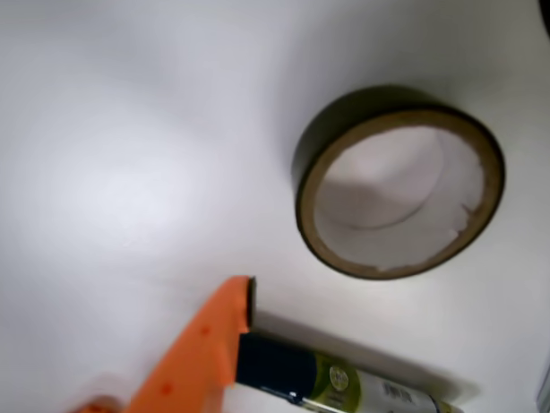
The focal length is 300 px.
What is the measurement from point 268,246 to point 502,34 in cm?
8.1

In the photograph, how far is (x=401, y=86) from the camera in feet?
0.240

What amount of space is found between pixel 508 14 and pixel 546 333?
0.423ft

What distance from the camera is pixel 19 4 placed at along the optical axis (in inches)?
2.54

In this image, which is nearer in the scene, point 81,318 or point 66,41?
point 66,41

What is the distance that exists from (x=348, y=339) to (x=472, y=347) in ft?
0.178

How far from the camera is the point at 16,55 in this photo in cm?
7.0

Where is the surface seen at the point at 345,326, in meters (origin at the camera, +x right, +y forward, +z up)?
(0.028, 0.119, -0.047)

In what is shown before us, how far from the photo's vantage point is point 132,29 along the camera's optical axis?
0.221 ft

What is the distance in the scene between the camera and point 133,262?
3.99 inches

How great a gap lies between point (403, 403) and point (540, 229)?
0.282ft

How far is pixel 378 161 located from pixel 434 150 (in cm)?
1.5

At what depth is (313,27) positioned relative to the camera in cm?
6.7

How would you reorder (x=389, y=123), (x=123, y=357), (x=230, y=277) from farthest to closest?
(x=123, y=357)
(x=230, y=277)
(x=389, y=123)

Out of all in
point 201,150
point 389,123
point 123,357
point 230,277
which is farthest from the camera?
point 123,357

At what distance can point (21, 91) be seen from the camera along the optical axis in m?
0.074

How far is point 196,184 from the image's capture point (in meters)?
0.087

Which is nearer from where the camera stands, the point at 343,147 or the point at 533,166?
the point at 343,147

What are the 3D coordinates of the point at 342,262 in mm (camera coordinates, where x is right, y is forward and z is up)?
(18, 80, -15)

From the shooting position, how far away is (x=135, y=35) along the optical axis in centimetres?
6.8

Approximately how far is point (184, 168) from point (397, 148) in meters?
0.058

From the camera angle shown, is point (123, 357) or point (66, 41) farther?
point (123, 357)

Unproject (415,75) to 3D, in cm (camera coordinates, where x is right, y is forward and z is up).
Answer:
(3.3, 7.2, 3.1)
